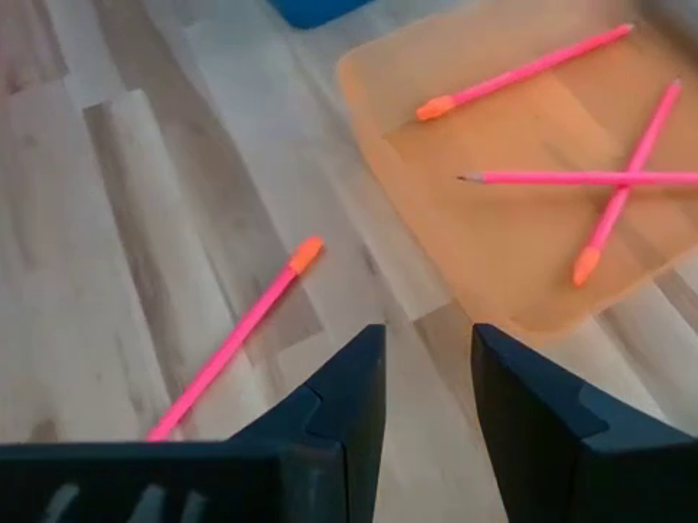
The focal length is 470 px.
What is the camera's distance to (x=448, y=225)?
0.282 metres

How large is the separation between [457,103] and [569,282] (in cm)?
14.1

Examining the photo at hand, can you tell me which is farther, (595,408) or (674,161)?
(674,161)

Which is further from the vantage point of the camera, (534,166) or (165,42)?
(165,42)

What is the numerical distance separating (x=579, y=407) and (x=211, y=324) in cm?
23.4

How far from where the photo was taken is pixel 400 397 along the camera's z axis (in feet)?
0.795

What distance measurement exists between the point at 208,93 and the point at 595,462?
1.161ft

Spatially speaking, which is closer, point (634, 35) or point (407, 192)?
point (407, 192)

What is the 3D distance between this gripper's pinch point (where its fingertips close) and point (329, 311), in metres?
0.162

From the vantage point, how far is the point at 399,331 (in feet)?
0.844

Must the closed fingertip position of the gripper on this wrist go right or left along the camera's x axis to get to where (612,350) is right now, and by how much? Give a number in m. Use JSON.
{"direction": "right", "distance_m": 0.121}

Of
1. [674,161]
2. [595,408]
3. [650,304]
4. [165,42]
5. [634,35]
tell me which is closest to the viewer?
[595,408]

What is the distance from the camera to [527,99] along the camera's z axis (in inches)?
12.51

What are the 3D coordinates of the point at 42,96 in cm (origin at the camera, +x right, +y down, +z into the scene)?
(-22.2, -12.0, 36.2)

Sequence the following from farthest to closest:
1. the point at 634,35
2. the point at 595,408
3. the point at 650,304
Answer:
the point at 634,35 → the point at 650,304 → the point at 595,408

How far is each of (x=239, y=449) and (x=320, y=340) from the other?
22.5 cm

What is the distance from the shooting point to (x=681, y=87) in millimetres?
308

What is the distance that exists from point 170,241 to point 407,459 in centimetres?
18.8

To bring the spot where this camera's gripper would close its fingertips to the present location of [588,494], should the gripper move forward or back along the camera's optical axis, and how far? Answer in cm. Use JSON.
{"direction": "back", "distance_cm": 5.4}

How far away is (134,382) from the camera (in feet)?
0.854

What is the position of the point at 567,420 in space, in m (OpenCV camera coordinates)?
(0.029, 0.021, 0.061)

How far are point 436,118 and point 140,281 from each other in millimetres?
215

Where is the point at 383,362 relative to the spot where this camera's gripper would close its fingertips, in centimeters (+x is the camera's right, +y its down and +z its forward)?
(-1.3, 0.1, -1.4)

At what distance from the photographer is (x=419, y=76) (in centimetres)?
30.5

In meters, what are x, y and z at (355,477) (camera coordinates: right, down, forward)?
(0.001, 0.031, 0.067)

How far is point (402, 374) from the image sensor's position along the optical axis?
0.247 m

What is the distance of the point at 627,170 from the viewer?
27.9 centimetres
